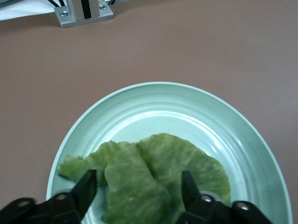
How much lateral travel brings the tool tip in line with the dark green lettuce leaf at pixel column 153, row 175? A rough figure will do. 13 mm right
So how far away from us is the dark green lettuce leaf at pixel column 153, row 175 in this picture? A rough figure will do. 160 mm
